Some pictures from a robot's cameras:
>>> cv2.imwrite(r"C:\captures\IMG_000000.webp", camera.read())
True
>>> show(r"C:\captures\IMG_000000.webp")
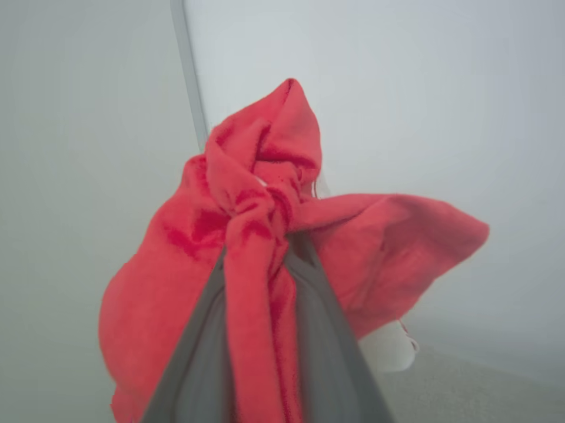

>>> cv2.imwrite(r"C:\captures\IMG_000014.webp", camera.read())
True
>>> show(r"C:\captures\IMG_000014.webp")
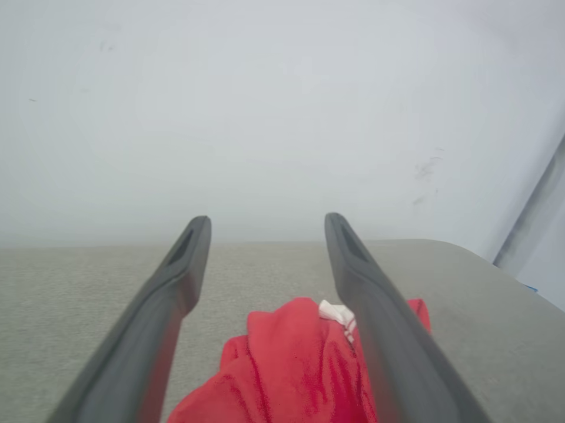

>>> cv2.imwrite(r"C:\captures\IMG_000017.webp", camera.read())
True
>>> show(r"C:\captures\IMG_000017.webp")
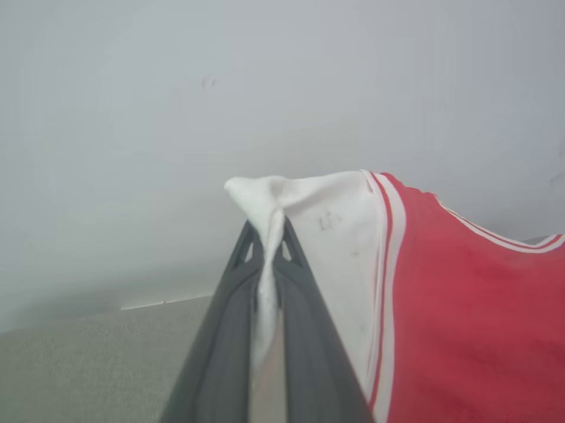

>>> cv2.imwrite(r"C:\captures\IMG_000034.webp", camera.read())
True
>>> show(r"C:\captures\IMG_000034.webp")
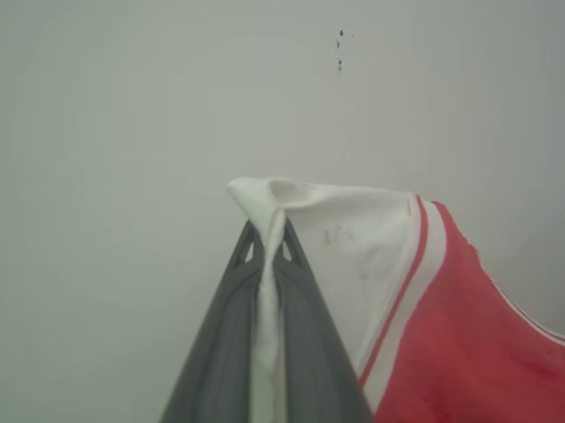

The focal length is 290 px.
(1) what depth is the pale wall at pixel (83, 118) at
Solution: 12.2 inches
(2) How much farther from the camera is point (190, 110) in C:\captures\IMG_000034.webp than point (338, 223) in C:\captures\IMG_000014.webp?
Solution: 9.3 inches
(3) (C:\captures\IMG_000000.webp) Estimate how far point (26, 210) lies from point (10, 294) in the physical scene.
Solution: 4.7 inches
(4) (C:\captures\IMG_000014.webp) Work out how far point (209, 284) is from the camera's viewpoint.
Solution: 13.6 inches
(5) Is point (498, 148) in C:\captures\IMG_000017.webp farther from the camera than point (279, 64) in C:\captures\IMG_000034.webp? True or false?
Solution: True
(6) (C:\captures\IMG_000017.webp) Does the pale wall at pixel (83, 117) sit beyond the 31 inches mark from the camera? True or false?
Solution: False
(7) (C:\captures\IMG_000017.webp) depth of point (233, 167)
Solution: 17.4 inches
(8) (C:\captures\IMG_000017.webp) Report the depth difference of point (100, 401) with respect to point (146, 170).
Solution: -5.4 inches
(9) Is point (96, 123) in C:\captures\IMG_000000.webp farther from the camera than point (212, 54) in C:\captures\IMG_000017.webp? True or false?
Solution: True
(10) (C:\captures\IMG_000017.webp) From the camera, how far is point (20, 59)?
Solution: 12.4 inches
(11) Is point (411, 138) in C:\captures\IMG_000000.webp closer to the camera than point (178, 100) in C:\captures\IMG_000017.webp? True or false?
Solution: False
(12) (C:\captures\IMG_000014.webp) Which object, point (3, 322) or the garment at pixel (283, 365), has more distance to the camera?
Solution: Point (3, 322)
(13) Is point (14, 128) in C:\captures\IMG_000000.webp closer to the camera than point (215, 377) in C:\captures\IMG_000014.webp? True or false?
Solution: False
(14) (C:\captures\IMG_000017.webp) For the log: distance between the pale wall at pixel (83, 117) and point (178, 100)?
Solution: 5.0 inches
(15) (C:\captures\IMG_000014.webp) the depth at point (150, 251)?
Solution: 15.6 inches
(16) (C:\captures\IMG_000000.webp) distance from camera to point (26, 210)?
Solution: 14.8 inches
